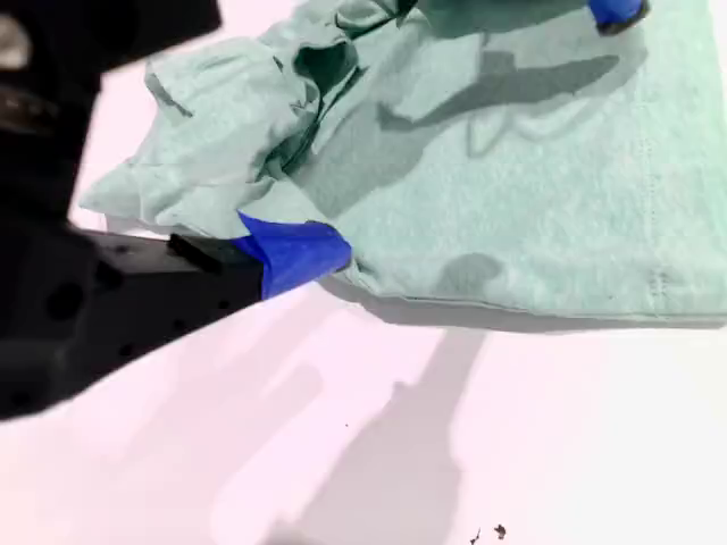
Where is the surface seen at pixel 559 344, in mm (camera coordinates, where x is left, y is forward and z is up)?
(-47, 135, -25)

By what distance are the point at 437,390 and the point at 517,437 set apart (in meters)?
0.026

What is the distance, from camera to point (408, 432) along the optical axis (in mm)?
142

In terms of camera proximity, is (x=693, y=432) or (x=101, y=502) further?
(x=101, y=502)

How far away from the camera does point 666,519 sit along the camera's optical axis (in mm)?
109

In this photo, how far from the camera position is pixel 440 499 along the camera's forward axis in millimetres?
130

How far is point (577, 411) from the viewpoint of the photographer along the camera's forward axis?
12.6 cm

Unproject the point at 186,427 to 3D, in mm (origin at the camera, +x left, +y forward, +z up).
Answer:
(73, 179, -65)

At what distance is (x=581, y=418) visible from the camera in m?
0.125

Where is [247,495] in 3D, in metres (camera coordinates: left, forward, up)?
(0.044, 0.155, -0.080)

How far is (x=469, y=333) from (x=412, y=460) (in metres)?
0.043

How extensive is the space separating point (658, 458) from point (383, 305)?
8.8 cm

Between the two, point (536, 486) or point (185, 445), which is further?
point (185, 445)

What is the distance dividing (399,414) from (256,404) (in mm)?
55

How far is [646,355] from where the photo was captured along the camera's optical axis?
125 mm

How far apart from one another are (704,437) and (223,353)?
0.504ft

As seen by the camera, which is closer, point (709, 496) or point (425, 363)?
point (709, 496)

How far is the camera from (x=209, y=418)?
176 millimetres

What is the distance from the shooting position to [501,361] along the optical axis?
140 millimetres

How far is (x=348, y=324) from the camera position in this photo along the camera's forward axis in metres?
0.169

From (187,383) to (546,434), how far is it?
0.132 metres
